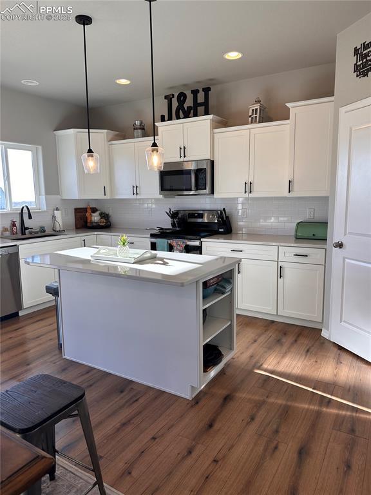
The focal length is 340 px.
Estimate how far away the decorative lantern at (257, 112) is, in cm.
388.9
